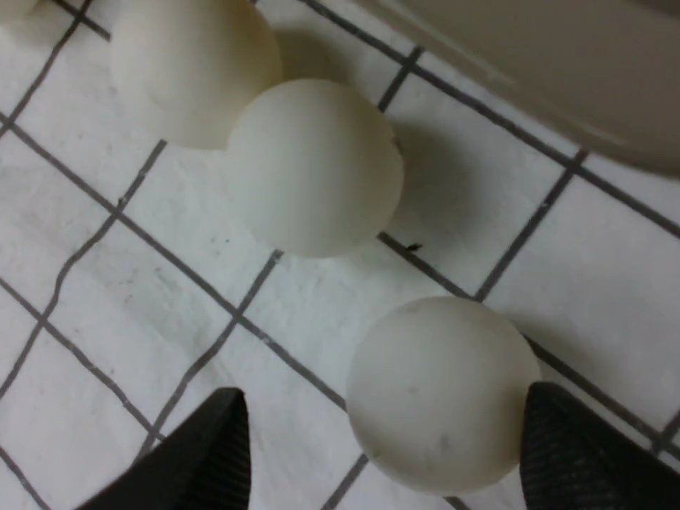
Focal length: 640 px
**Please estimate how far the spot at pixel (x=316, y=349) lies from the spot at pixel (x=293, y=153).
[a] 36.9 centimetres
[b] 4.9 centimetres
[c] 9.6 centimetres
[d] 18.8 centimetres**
[b] 4.9 centimetres

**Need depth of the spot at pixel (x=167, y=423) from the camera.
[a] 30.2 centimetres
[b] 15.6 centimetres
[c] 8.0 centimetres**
[b] 15.6 centimetres

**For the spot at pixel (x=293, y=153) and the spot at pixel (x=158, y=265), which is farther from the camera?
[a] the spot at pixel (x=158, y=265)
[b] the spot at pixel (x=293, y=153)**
[a] the spot at pixel (x=158, y=265)

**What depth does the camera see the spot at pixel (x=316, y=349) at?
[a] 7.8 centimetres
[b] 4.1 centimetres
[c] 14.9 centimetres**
[c] 14.9 centimetres

